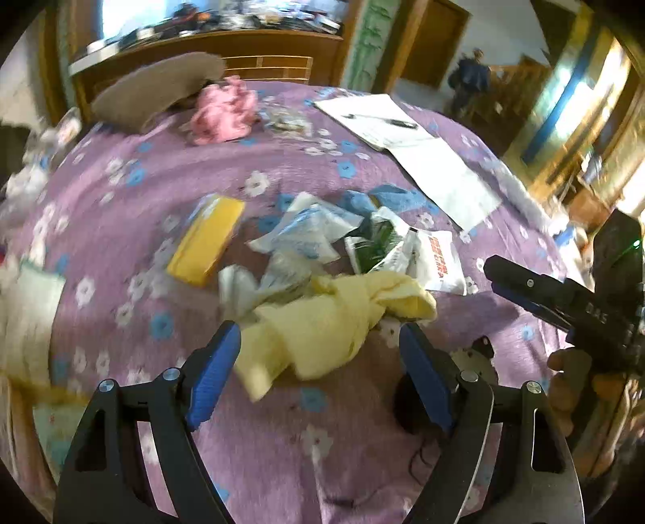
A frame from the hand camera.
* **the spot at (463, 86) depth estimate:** 190.4 centimetres.
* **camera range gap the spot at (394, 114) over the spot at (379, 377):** 24.2 centimetres.
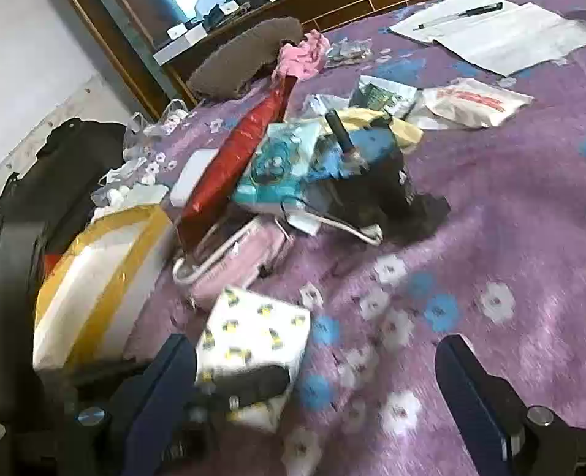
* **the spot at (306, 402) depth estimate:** 18.0 centimetres.
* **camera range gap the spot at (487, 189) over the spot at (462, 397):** 13.4 centimetres.
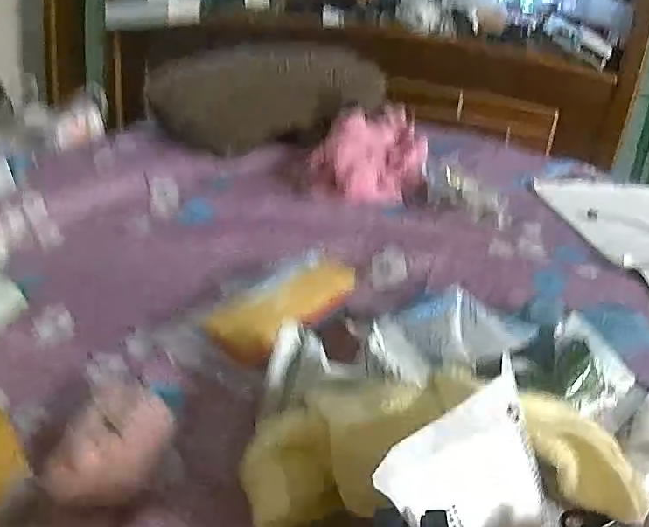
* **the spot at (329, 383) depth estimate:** 19.1 centimetres.
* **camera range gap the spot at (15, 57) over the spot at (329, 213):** 102.9 centimetres.
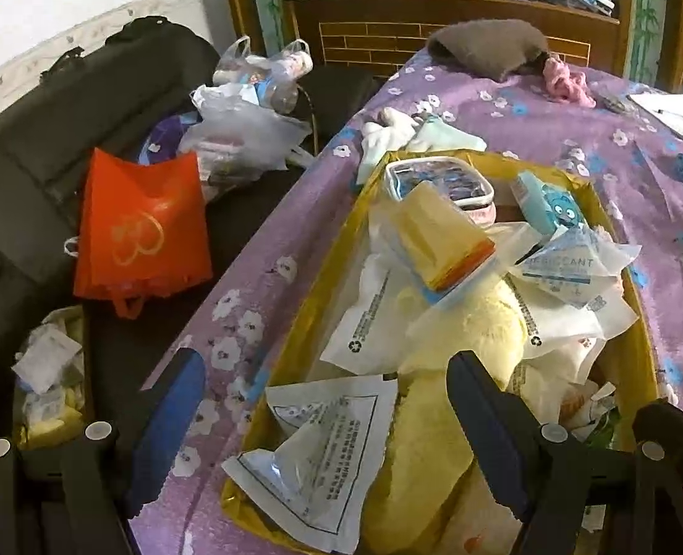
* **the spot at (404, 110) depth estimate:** 41.1 centimetres.
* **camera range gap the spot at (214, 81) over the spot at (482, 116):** 61.9 centimetres.
